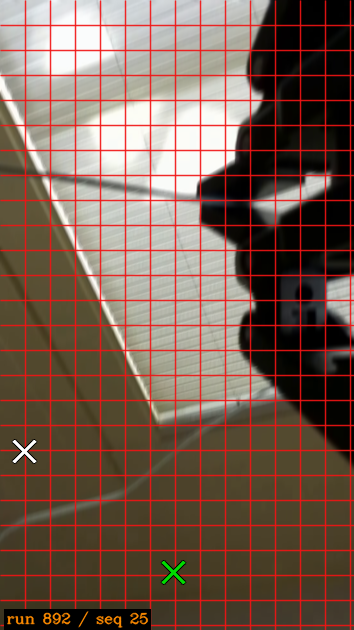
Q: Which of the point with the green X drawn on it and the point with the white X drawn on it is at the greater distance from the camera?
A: point with the green X drawn on it
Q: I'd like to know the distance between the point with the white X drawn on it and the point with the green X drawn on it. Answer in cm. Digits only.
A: 58.0
